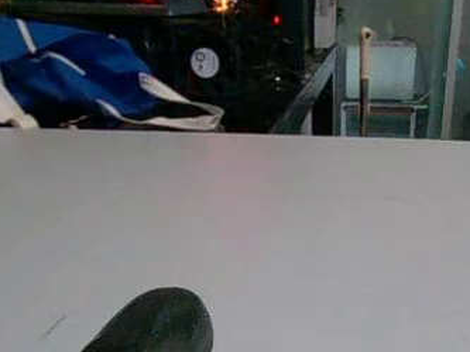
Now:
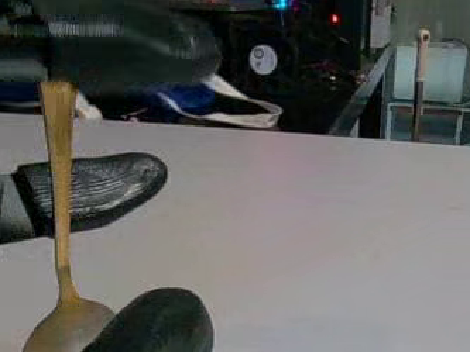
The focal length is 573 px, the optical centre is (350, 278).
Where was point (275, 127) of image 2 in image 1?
[218, 128]
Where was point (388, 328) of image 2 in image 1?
[319, 315]
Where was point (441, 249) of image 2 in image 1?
[374, 238]
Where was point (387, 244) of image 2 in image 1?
[322, 235]
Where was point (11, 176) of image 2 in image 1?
moved
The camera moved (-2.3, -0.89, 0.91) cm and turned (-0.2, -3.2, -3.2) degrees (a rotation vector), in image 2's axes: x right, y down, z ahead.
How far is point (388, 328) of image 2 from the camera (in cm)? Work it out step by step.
Same point in image 1: (319, 315)
Lens distortion: small
With the camera's turn undone = (319, 315) rotated by (0.2, 3.2, 3.2) degrees = (349, 312)
Disparity in x = 349 - 388 = -39 px
Pixels from centre = 349 - 350 = -1 px
Depth = (focal length · move right - pixels from centre · move ahead) / disparity = (573 · (-2.3) - (-1) · 0.91) / (-39) = (-1317.9 - (-0.91)) / (-39) = -1316.99 / (-39) = 33.8 cm
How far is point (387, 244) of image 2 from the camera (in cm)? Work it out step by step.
Same point in image 1: (322, 235)
Lens distortion: small
With the camera's turn undone = (322, 235) rotated by (0.2, 3.2, 3.2) degrees = (357, 232)
Disparity in x = 357 - 387 = -30 px
Pixels from centre = 357 - 350 = 7 px
Depth = (focal length · move right - pixels from centre · move ahead) / disparity = (573 · (-2.3) - 7 · 0.91) / (-30) = (-1317.9 - 6.37) / (-30) = -1324.27 / (-30) = 44.1 cm
